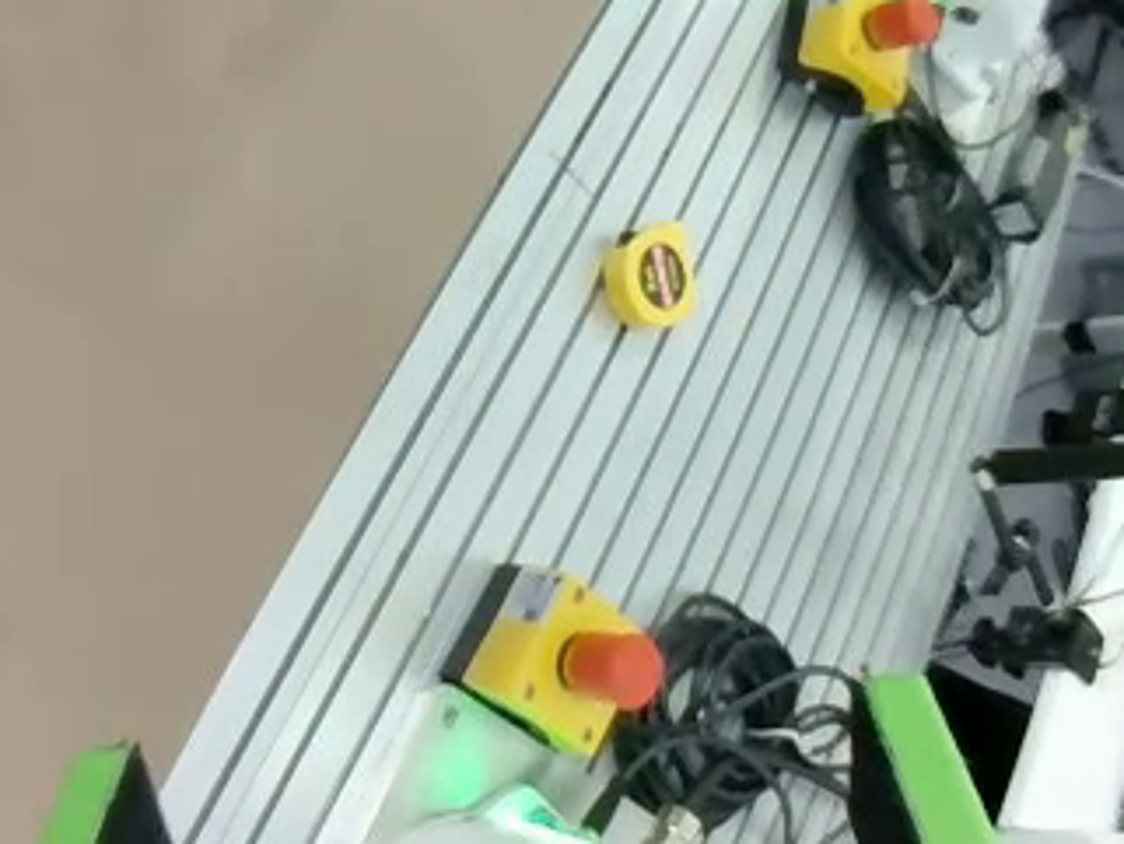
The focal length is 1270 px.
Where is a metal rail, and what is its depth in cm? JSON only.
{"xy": [656, 464], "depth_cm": 76.7}
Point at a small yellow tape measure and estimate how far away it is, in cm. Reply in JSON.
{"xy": [649, 271], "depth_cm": 74.6}
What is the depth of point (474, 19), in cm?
51.3
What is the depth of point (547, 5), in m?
0.54
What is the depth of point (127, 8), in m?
0.42
